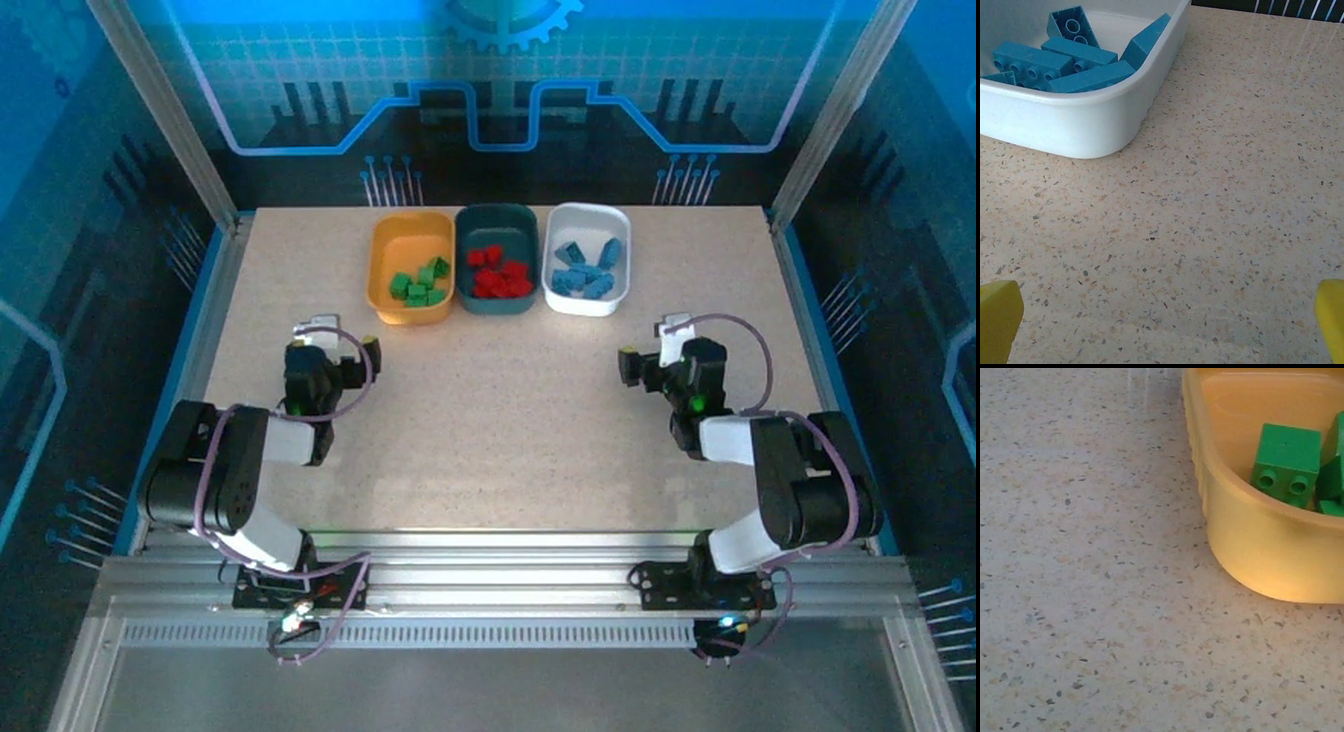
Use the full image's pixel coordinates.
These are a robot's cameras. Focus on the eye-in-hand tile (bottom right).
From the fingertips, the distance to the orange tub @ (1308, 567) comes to 11 cm.
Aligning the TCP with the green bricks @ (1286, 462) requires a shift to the right.
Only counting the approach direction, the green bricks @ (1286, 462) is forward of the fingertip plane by 15 cm.
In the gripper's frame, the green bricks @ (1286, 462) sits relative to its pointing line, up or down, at 1 cm up.
